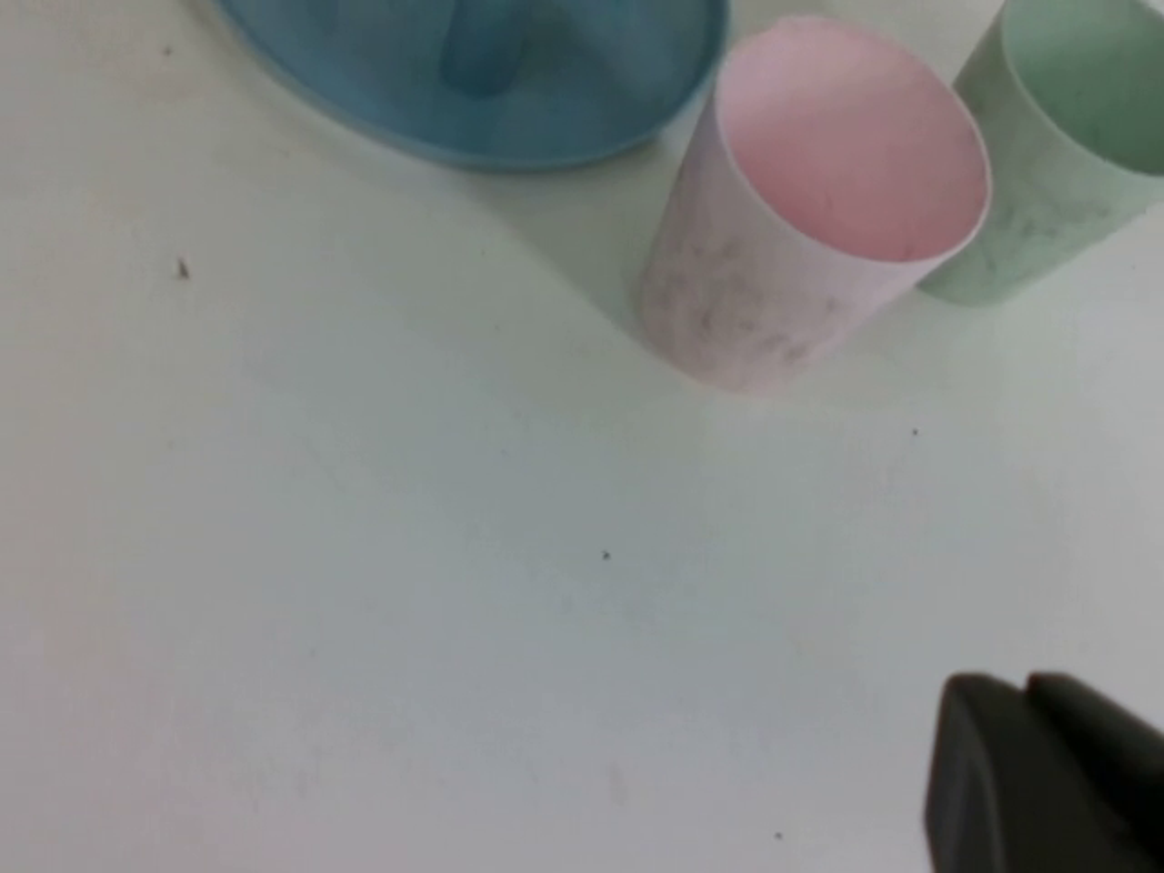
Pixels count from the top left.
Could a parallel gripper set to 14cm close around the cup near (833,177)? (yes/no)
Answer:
Yes
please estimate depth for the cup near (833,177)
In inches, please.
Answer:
About 13.0in
